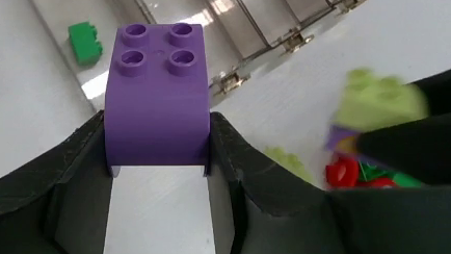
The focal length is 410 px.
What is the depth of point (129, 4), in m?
0.399
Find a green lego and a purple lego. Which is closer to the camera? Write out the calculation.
Green lego: pixel (375, 103), depth ≈ 21.0 cm
Purple lego: pixel (156, 100), depth ≈ 12.4 cm
Compare the depths: 12.4 < 21.0
Closer to the camera: purple lego
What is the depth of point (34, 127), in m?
0.365
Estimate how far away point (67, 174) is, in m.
0.089
